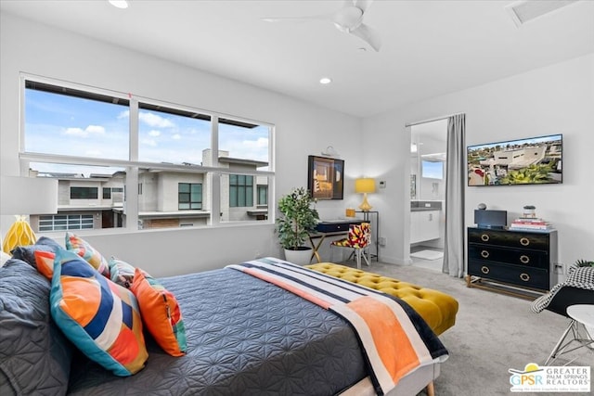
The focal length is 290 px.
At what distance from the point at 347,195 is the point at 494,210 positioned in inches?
93.5

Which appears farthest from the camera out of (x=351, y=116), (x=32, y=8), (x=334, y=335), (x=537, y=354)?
(x=351, y=116)

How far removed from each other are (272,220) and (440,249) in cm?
420

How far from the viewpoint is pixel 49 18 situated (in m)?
2.64

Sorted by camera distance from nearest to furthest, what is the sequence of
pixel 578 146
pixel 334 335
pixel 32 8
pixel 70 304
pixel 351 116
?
pixel 70 304 < pixel 334 335 < pixel 32 8 < pixel 578 146 < pixel 351 116

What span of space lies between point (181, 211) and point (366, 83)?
3.07 metres

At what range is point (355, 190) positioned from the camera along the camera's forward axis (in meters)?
5.39

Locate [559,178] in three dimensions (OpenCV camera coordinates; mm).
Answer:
(3096, -230, 3400)

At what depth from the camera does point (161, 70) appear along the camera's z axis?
3406mm

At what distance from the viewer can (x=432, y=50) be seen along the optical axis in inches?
124

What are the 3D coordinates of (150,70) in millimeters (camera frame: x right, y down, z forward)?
(-1692, -1472, 3334)

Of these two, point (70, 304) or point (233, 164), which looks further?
point (233, 164)

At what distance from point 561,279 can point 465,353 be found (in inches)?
89.2

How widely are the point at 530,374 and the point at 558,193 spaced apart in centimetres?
252

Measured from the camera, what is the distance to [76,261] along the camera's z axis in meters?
1.10

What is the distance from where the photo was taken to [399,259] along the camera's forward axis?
5031 mm

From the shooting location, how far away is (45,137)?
2861 mm

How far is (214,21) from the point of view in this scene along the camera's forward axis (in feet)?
8.75

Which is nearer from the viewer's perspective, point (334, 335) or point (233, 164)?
point (334, 335)

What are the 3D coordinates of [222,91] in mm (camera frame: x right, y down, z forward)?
(-1011, -1444, 3896)

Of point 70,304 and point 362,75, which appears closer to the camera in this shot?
point 70,304

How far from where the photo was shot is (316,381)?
3.90 ft

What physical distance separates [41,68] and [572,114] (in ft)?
18.6
